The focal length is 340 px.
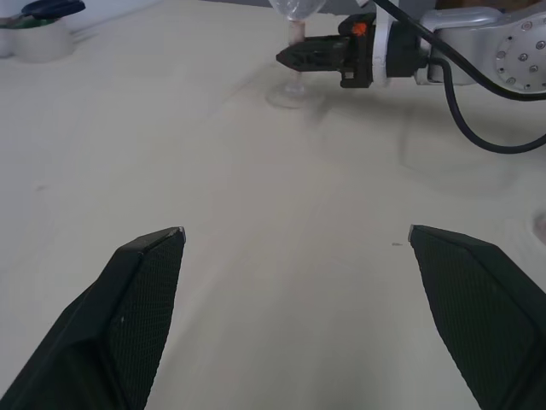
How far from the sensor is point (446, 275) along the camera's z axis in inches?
3.29

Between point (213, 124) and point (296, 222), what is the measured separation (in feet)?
0.54

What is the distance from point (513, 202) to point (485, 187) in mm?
22

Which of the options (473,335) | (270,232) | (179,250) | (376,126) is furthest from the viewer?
(376,126)

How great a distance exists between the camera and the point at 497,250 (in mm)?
74

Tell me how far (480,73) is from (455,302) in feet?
0.84

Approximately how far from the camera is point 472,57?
26.5 centimetres

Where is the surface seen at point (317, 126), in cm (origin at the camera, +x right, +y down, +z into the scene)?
(4.4, -8.0, 34.0)

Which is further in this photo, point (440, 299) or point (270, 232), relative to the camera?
point (270, 232)

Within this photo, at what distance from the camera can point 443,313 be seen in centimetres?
8.5

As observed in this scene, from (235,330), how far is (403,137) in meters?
0.24

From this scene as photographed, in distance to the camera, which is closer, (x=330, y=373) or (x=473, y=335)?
(x=473, y=335)

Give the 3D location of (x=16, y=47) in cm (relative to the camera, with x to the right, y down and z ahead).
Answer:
(-39.2, -24.1, 50.6)

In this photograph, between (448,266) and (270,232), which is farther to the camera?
(270,232)

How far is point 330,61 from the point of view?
1.040 ft

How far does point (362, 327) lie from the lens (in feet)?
0.59

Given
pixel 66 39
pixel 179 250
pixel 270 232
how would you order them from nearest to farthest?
pixel 179 250
pixel 270 232
pixel 66 39

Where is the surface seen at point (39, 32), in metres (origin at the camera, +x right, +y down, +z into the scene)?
(-0.339, -0.250, 0.479)

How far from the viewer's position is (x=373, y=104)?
14.50 inches

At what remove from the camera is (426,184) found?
272 mm

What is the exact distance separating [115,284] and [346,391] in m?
0.14

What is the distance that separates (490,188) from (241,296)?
0.699ft

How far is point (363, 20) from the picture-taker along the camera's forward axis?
0.30 m
